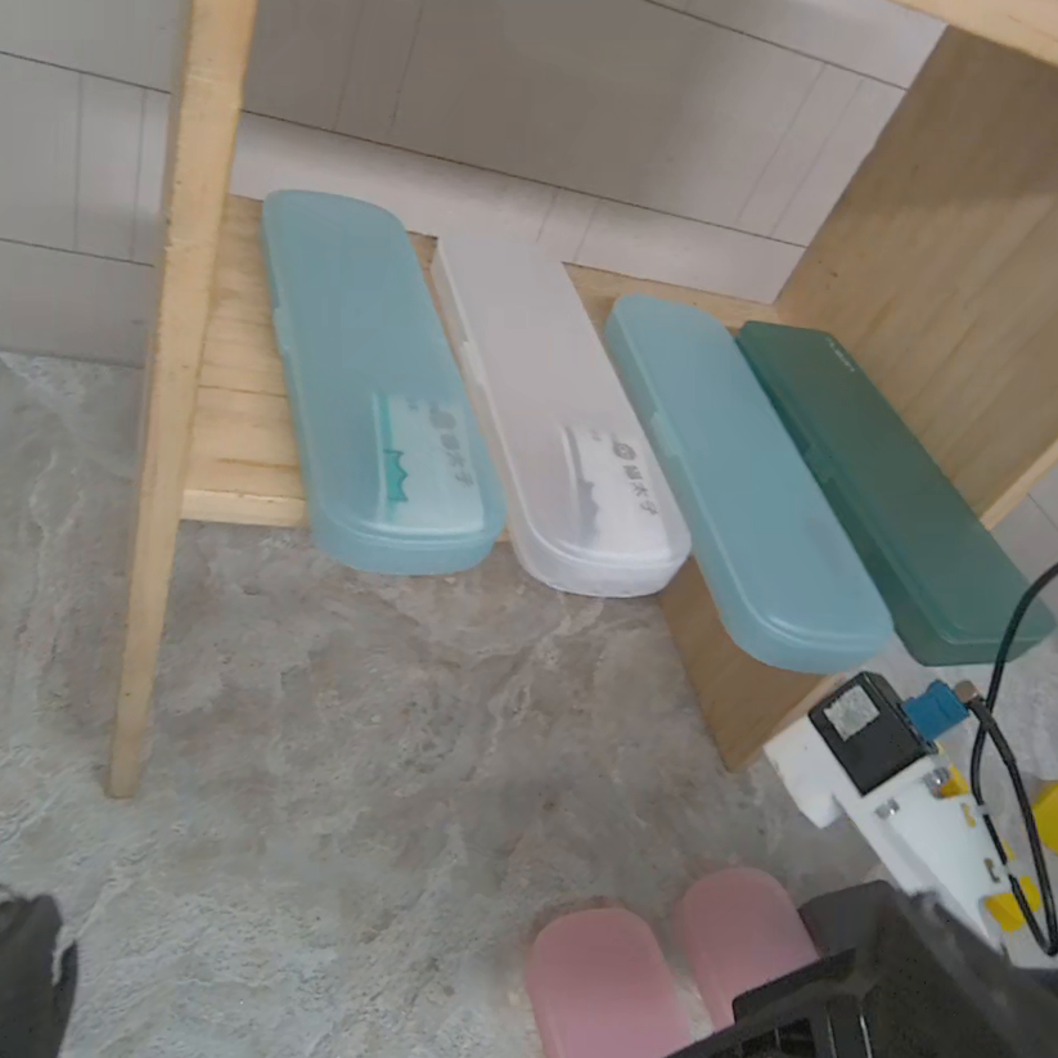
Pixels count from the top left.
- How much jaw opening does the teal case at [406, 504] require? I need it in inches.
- around 2.8 inches
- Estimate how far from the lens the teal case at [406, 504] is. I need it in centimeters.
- around 30.4 centimeters
